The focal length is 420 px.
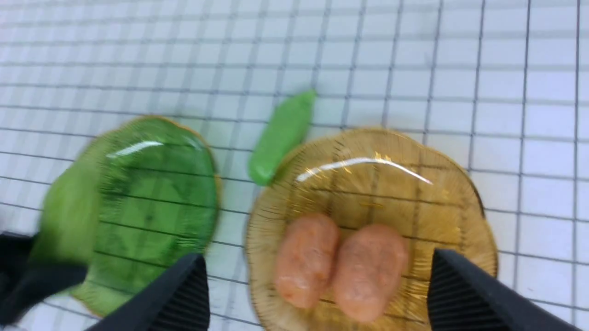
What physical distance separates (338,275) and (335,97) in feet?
0.740

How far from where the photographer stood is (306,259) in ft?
1.340

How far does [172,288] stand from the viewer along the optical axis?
3.69 inches

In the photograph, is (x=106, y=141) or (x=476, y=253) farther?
(x=106, y=141)

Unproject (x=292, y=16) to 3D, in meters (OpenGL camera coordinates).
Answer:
(-0.014, 0.218, -0.580)

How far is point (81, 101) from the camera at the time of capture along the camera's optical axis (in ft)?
2.209

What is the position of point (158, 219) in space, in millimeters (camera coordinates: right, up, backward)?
(-191, -61, -551)

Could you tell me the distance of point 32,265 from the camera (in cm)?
35.6

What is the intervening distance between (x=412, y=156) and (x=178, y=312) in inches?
14.47

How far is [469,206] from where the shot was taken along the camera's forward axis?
407 millimetres

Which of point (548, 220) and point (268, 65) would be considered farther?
point (268, 65)

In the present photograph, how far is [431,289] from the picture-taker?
11.2 centimetres

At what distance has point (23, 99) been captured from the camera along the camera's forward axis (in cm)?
72.3

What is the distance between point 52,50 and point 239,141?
0.441 m

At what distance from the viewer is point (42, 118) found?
0.692 meters

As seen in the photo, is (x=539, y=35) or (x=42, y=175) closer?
(x=539, y=35)

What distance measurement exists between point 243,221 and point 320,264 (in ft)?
0.453

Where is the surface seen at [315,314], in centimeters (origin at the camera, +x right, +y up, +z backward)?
(1.3, -14.9, -43.8)

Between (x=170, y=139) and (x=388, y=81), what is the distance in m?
0.286

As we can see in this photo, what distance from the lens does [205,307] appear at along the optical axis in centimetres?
11.6

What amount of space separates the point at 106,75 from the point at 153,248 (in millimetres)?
312
